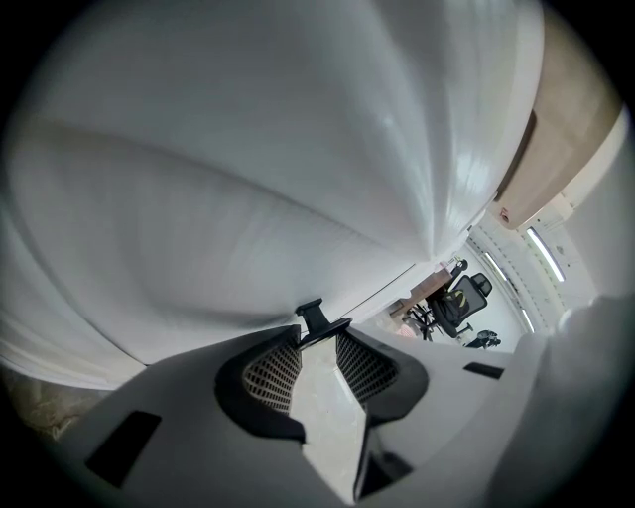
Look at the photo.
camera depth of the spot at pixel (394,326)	136.5 cm
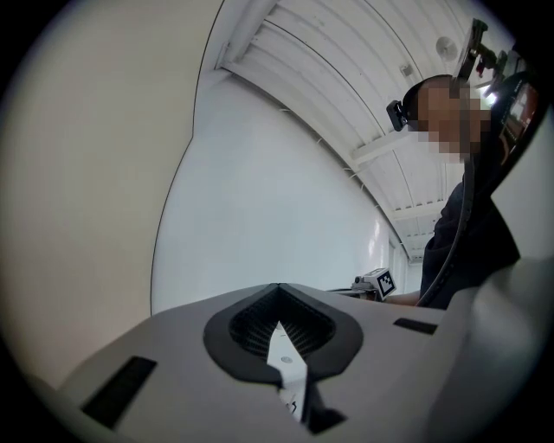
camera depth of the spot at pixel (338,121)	131.3 cm
